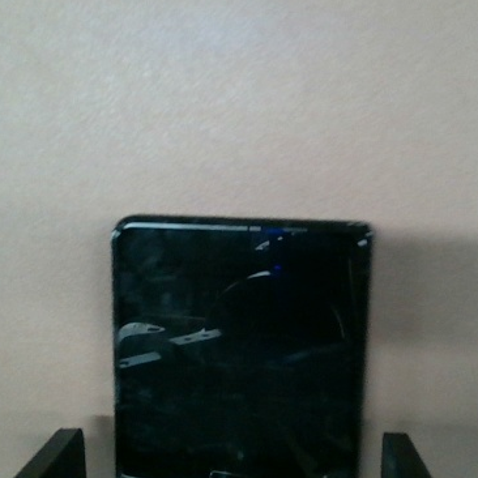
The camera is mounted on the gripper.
<question>The black phone at pixel (239,314): offset from the fingertips, in the hand frame? Give it in cm. Tell me briefly.</question>
<answer>Looks like 0.2 centimetres right, 4.7 centimetres up and 1.9 centimetres back.</answer>
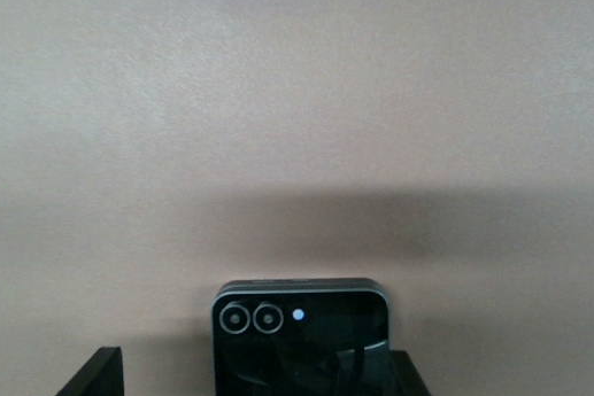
<question>The squarish black phone at pixel (300,346): offset from the fingertips, in the hand frame? Give it in cm. Tell me briefly.</question>
<answer>Looks like 1.6 centimetres right, 0.0 centimetres up and 1.2 centimetres forward.</answer>
